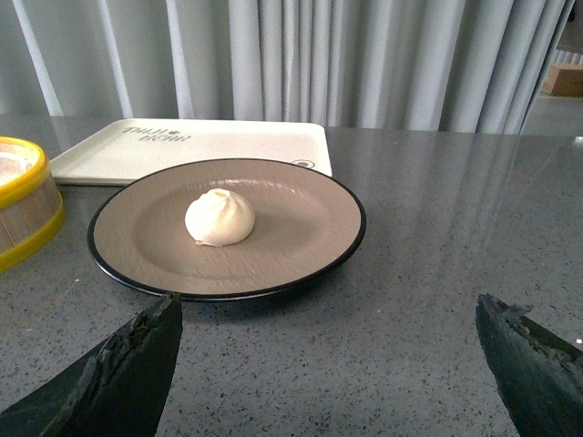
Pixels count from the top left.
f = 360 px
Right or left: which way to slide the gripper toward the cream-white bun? left
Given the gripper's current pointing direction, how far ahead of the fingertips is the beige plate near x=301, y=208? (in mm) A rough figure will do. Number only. 232
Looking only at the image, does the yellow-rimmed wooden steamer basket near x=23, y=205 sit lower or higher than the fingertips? higher
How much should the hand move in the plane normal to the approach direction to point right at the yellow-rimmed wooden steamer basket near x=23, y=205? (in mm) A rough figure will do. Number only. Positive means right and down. -242, 73
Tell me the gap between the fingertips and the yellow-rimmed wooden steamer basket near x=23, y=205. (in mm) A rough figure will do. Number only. 323
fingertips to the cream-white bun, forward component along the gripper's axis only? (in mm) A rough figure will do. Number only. 174
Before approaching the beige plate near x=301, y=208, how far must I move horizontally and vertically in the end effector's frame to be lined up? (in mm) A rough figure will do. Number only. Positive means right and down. 1, 93
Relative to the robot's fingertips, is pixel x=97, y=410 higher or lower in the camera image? lower
